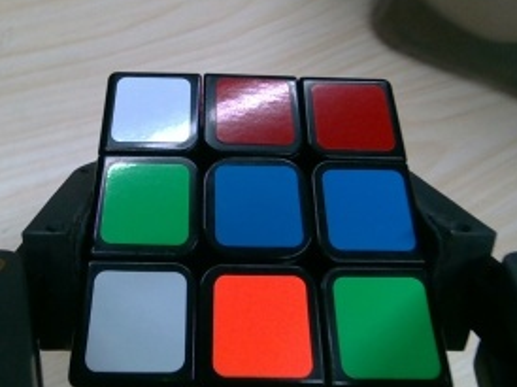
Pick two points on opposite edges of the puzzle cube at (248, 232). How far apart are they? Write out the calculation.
Real size: about 6.0 cm
Edges: (90, 230), (420, 236)
Apparent size = sqrt((420 - 90)^2 + (236 - 230)^2) = 330 px
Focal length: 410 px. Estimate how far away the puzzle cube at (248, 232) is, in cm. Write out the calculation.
Depth = focal length * real size / apparent size = 410 * 6.0 / 330 = 7.5 cm
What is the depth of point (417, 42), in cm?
23.5
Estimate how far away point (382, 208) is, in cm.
7.6
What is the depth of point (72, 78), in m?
0.211
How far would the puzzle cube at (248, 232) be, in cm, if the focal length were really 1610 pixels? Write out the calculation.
Depth = focal length * real size / apparent size = 1610 * 6.0 / 330 = 29.3 cm
